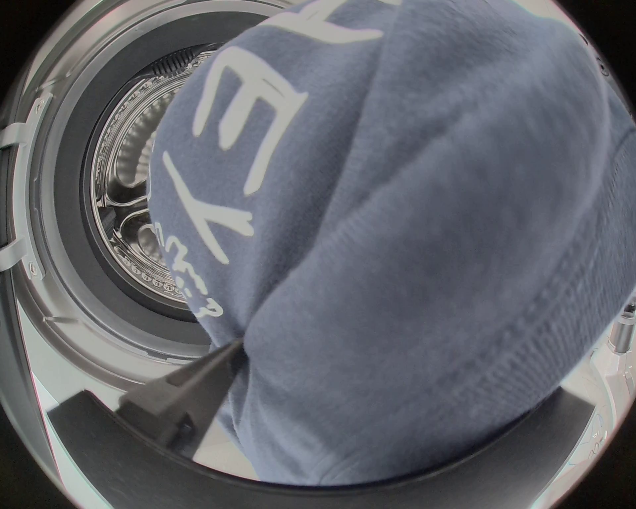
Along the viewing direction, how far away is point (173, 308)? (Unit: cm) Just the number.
15.6
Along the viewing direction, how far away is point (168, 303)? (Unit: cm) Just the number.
15.5
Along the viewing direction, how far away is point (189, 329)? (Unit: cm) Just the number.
15.8
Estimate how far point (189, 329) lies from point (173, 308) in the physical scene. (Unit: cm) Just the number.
3.1
